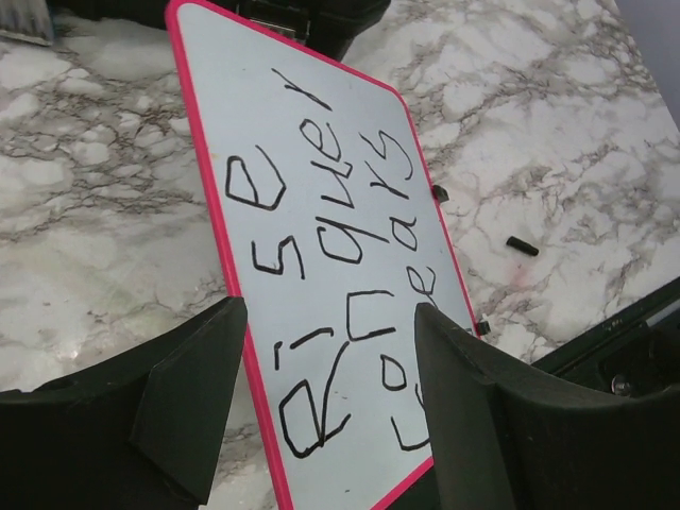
[request] Which of the spot at pixel [325, 21] and the spot at pixel [474, 420] is the camera farther from?
1) the spot at pixel [325, 21]
2) the spot at pixel [474, 420]
[reply] 1) the spot at pixel [325, 21]
[request] From where this photo was taken, how far away is the spot at pixel [414, 79]?
1) 50.5 in
2) 31.9 in
3) 20.2 in
4) 80.0 in
[reply] 3) 20.2 in
[request] How far off is the spot at pixel [174, 125] from whoever took this picture?
1) 15.9 in
2) 3.5 in
3) 7.4 in
[reply] 1) 15.9 in
[request] Estimate the distance from the camera to the spot at pixel [103, 108].
1) 65.3 in
2) 15.2 in
3) 31.5 in
4) 135.1 in
[reply] 2) 15.2 in
[request] I need the actual distance from the spot at pixel [325, 21] to the spot at pixel [201, 272], not the on-screen one.
1) 6.1 in
2) 9.9 in
[reply] 2) 9.9 in
